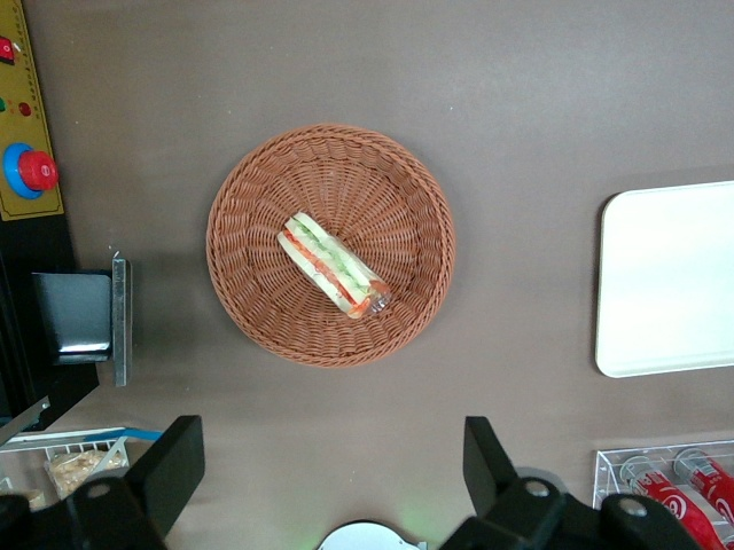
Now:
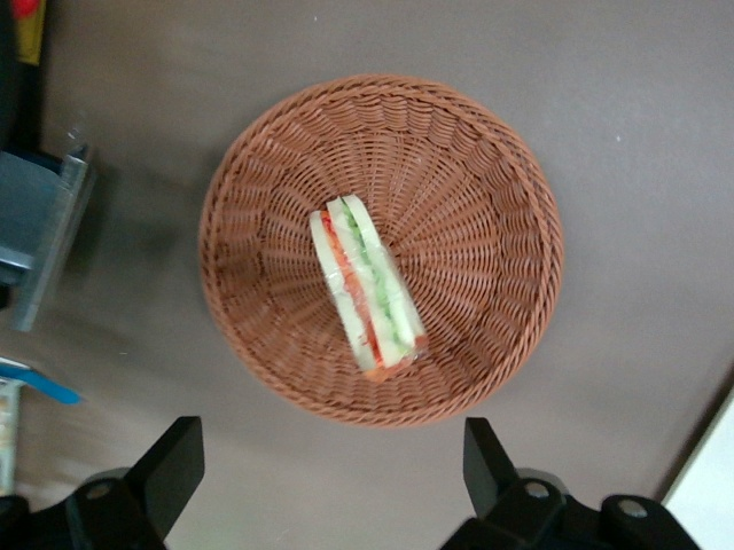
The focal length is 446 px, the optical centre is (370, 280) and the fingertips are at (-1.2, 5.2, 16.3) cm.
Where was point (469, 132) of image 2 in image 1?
[353, 144]
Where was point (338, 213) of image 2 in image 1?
[294, 227]
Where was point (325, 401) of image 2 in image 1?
[338, 355]
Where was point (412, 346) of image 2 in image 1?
[369, 285]
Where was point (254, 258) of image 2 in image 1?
[252, 281]
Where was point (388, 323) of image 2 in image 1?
[350, 278]
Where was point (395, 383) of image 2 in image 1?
[380, 325]
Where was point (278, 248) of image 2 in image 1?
[265, 268]
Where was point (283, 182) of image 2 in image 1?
[251, 223]
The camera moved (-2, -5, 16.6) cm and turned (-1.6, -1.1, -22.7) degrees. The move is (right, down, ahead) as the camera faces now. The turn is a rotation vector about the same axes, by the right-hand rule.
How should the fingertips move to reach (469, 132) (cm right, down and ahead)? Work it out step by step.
Match in image 1: (353, 144)
Lens distortion: small
Without the rotation = (353, 144) rotated by (1.6, 1.1, 22.7) degrees = (418, 136)
Disparity in x = 418 - 469 = -51 px
Pixels from centre = 418 - 370 = 48 px
Depth = (focal length · move right - pixels from centre · move ahead) / disparity = (446 · (-2) - 48 · 16.6) / (-51) = (-892 - 796.8) / (-51) = -1688.8 / (-51) = 33.1 cm
Right of the camera = (x - centre x) · depth / focal length = (469 - 370) · 33.1 / 446 = 7.3 cm
Down from the camera = (y - centre y) · depth / focal length = (132 - 280) · 33.1 / 446 = -11.0 cm
From the fingertips = (right, down, depth) - fingertips = (7.3, -11.0, 33.1) - (-1.2, 5.2, 16.3) = (8.5, -16.2, 16.8) cm
Between the fingers? no
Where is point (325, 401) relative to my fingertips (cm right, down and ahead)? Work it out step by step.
Match in image 1: (338, 355)
Lens distortion: small
Without the rotation = (338, 355) rotated by (1.6, 1.1, 22.7) degrees = (323, 326)
Disparity in y = 326 - 401 = -75 px
Pixels from centre = 326 - 280 = 46 px
Depth = (focal length · move down - pixels from centre · move ahead) / disparity = (446 · (-5) - 46 · 16.6) / (-75) = (-2230 - 763.6) / (-75) = -2993.6 / (-75) = 39.9 cm
Right of the camera = (x - centre x) · depth / focal length = (325 - 370) · 39.9 / 446 = -4.0 cm
Down from the camera = (y - centre y) · depth / focal length = (401 - 280) · 39.9 / 446 = 10.8 cm
From the fingertips = (right, down, depth) - fingertips = (-4.0, 10.8, 39.9) - (-1.2, 5.2, 16.3) = (-2.8, 5.6, 23.6) cm
Between the fingers? no
